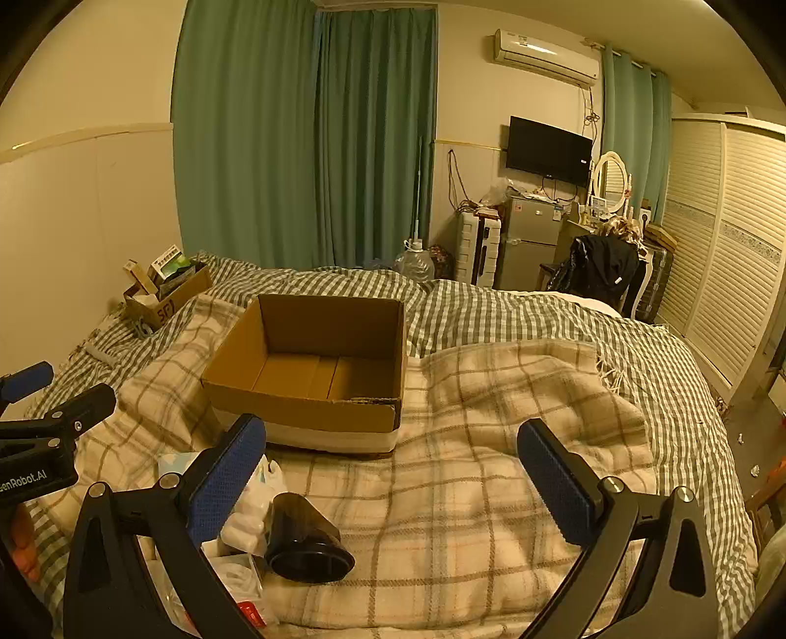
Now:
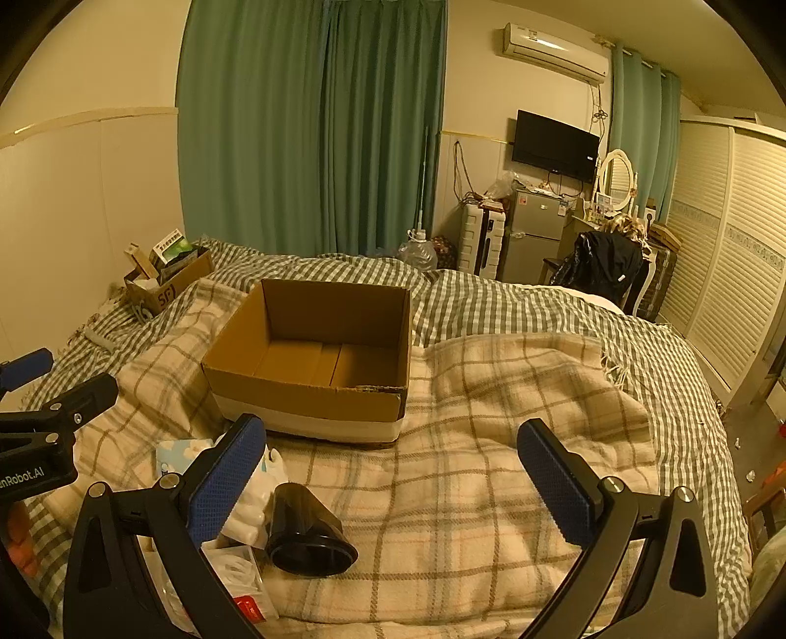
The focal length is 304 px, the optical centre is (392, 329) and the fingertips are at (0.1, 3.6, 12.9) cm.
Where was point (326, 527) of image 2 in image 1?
[323, 535]
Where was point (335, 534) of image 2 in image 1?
[332, 542]
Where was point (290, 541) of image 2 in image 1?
[288, 549]
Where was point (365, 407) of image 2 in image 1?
[361, 418]
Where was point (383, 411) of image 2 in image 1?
[379, 422]
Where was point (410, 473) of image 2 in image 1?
[407, 482]
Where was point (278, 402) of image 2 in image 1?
[276, 415]
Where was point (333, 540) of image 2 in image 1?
[330, 548]
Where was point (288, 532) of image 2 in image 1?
[286, 539]
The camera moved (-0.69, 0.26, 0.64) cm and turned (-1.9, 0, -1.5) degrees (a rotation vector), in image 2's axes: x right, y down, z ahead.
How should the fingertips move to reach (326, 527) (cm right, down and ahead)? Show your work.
In image 1: (323, 535)
Lens distortion: too large to triangulate
Depth by eye: about 15.5 cm
Right of the camera: about -4.1 cm
Down from the camera: about 12.1 cm
From the fingertips = (right, down, depth) - fingertips = (-4.1, 12.1, 15.5) - (0.1, 3.6, 12.9) = (-4.2, 8.5, 2.6) cm
Between the fingers? no
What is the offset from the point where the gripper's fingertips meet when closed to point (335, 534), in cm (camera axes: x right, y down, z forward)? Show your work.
In image 1: (332, 542)
Lens distortion: too large to triangulate
Depth by eye: about 15.4 cm
Right of the camera: about -3.5 cm
Down from the camera: about 12.6 cm
From the fingertips = (right, down, depth) - fingertips = (-3.5, 12.6, 15.4) - (0.1, 3.6, 12.9) = (-3.6, 9.0, 2.5) cm
Between the fingers? no
